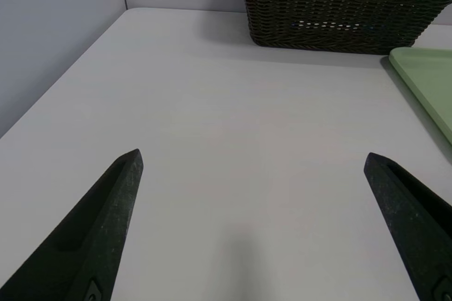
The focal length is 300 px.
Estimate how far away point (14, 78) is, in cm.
30.6
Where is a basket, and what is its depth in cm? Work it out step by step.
Location: (342, 26)
Endpoints: (249, 27), (426, 27)
Size in pixels = 426 - 249 = 177 px
True size ≈ 23.7 cm
Distance = focal length · true size / size in pixels = 300 · 23.7 / 177 = 40.2 cm
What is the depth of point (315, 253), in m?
0.197
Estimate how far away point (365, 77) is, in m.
0.384
